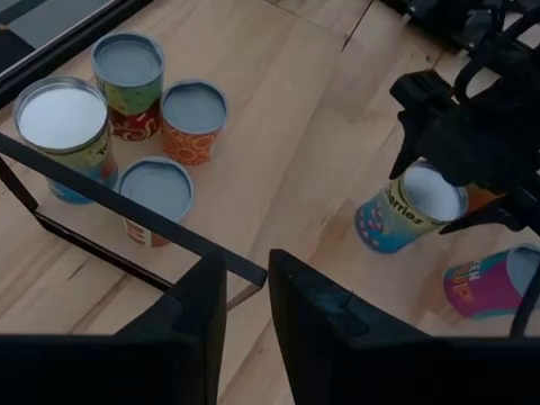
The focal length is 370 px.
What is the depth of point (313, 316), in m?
0.071
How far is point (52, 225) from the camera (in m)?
0.347
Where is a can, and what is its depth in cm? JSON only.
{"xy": [61, 106], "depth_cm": 28.1}
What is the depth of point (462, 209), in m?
0.355
